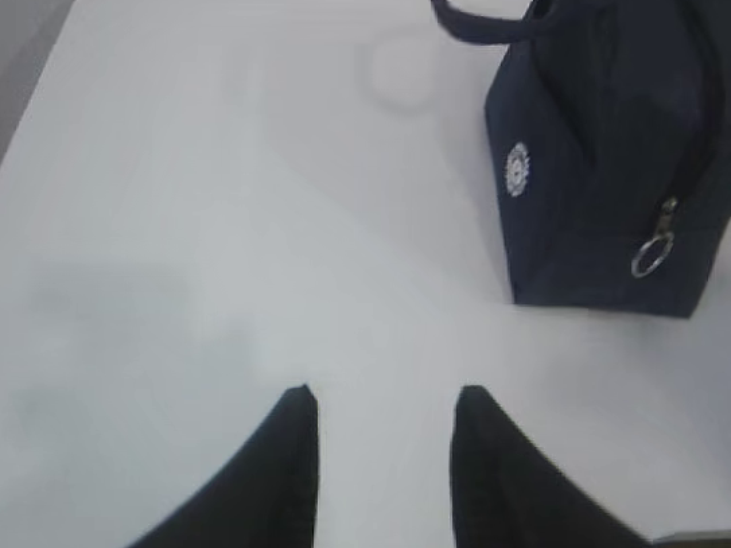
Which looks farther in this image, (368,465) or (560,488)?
(368,465)

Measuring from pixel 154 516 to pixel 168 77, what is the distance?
14.35 inches

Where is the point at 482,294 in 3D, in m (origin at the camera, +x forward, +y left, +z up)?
(0.449, -0.080, -0.014)

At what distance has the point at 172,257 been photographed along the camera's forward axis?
0.46m

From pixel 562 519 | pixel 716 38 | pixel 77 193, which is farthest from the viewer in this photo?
pixel 77 193

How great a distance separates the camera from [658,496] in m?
0.38

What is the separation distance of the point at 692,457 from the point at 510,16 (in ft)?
1.41

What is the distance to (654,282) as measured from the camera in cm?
41.1

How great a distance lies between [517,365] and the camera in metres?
0.42

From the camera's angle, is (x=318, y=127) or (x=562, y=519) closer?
(x=562, y=519)

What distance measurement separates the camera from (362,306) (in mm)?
441

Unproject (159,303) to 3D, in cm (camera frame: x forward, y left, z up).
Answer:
(43.8, 13.5, -1.9)

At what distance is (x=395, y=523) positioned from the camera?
0.36 m

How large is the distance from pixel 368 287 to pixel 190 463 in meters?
0.16

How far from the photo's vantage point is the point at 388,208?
49.1cm

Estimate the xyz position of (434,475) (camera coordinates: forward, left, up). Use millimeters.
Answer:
(377, -39, -114)

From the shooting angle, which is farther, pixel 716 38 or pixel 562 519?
pixel 716 38

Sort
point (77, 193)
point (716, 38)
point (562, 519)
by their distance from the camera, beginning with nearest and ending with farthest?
point (562, 519) < point (716, 38) < point (77, 193)

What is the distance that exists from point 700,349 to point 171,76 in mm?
460

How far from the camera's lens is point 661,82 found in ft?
1.08

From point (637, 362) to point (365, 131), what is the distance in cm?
26.9

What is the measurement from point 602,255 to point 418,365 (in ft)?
0.43

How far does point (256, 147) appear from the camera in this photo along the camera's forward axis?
522 millimetres
